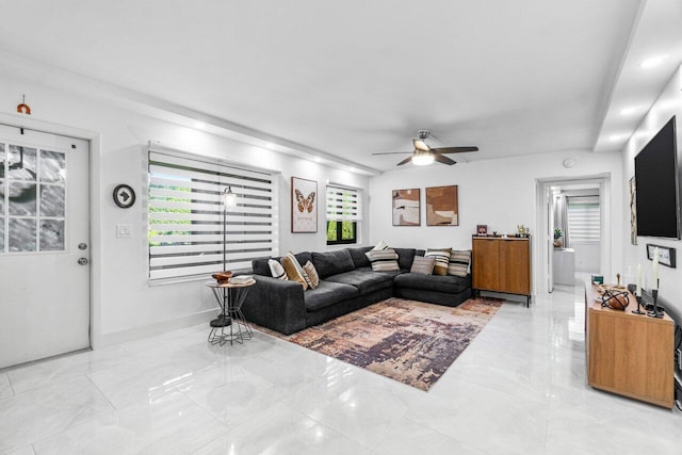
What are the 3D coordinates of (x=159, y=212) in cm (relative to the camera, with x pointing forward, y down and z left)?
(357, -17, 207)

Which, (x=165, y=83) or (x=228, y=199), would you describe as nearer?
(x=165, y=83)

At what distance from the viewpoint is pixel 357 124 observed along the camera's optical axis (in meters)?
3.97

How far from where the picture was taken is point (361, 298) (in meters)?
4.67

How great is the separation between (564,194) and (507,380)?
7.35 meters

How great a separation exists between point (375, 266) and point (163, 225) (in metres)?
3.58

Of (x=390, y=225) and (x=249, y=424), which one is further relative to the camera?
(x=390, y=225)

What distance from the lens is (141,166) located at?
11.2ft

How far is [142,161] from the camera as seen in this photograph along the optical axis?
11.2 feet

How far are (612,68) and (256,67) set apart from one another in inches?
114

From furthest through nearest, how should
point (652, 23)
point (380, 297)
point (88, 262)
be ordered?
point (380, 297) > point (88, 262) > point (652, 23)

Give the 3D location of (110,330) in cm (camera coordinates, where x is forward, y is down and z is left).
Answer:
(316, 104, 233)

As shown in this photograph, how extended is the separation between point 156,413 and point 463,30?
3.22 metres

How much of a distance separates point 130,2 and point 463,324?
4316 millimetres

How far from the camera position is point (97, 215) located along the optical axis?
3.10m

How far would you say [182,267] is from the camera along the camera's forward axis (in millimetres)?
3777

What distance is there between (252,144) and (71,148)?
2027mm

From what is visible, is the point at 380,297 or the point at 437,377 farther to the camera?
the point at 380,297

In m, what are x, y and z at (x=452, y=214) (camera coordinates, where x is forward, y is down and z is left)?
(6.11, -0.25, -2.18)

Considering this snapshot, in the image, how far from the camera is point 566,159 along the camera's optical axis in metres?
5.07

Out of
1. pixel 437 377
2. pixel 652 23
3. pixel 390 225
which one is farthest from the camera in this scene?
pixel 390 225

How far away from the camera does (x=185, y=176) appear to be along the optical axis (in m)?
3.84

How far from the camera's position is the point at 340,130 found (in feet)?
13.9
